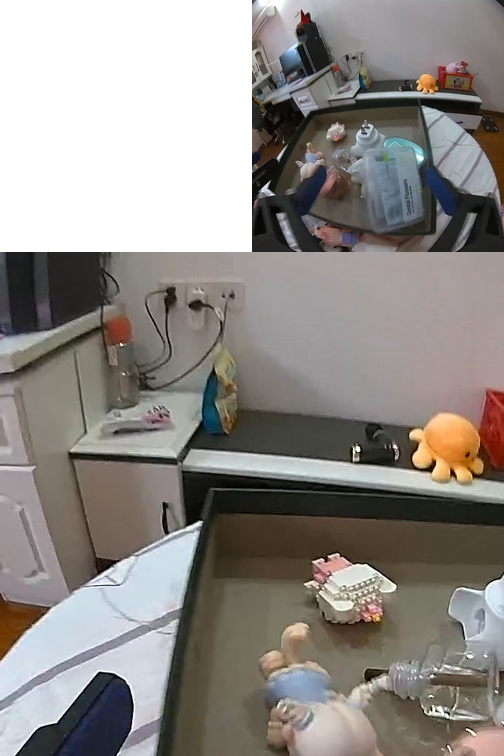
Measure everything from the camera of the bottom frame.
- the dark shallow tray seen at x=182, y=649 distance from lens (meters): 0.203
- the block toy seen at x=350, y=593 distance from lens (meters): 0.269
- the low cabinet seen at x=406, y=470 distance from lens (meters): 1.112
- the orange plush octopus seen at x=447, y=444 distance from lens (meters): 1.073
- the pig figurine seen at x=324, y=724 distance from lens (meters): 0.185
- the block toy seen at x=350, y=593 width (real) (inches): 2.0
